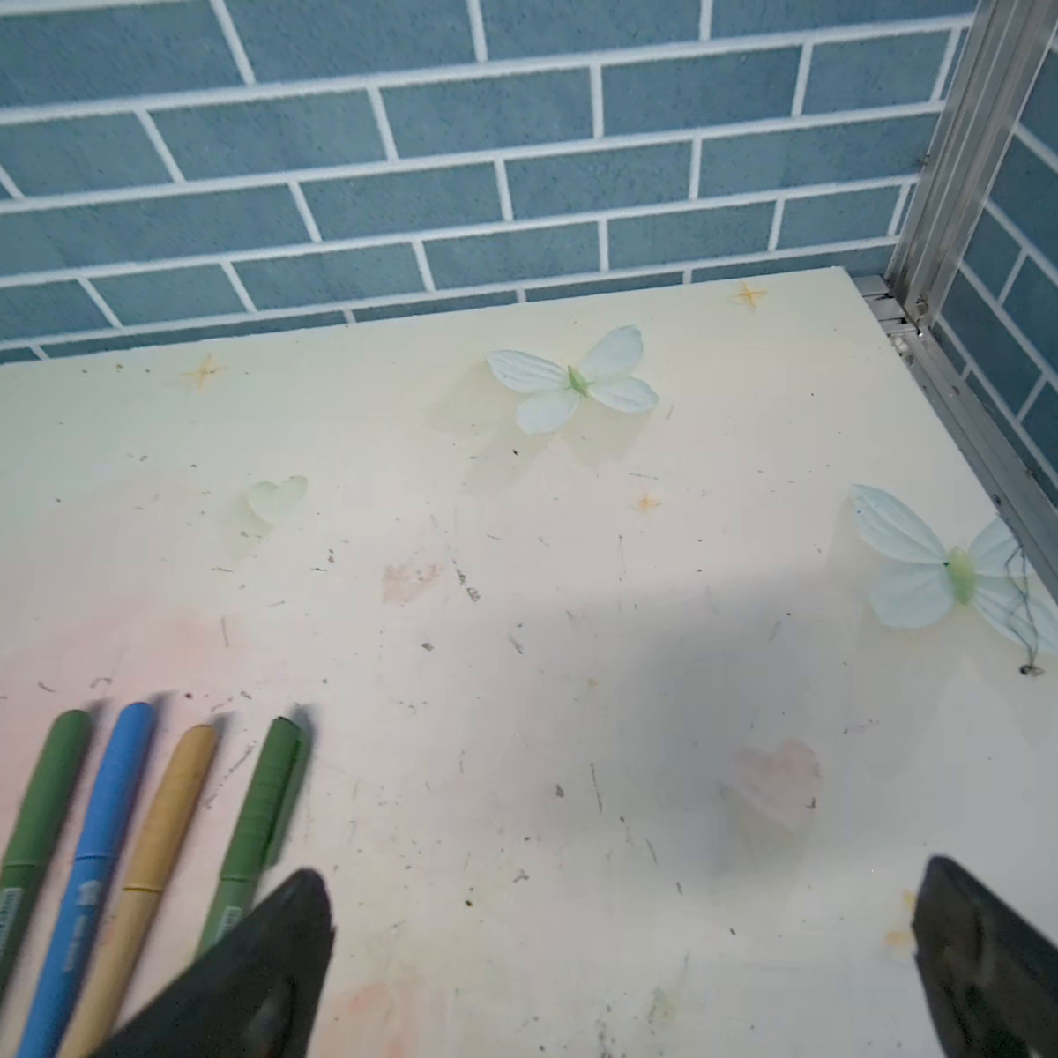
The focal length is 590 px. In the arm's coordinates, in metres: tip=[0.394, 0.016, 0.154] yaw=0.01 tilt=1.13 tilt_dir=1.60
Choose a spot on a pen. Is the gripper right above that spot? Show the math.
Pen: pixel (183, 777)
Going straight down, the gripper lands at: (622, 978)
Error right in the image ≈ -0.180 m
Error up in the image ≈ 0.061 m
Image right, in the arm's axes = (cos(yaw), sin(yaw)) = (cos(0.01), sin(0.01)) = (1.000, 0.010)
Image up, in the arm's axes = (-sin(yaw), cos(yaw)) = (-0.010, 1.000)
Move = error right × image right + error up × image up = -0.180 × (1.000, 0.010) + 0.061 × (-0.010, 1.000) = (-0.181, 0.059) m
Target = tip + move = (0.394, 0.016) + (-0.181, 0.059) = (0.213, 0.075) m
Length of the move = √((-0.181)² + 0.059²) = 0.190 m
Lined up (within 0.02 m)? 0.190 ≥ 0.02, so no
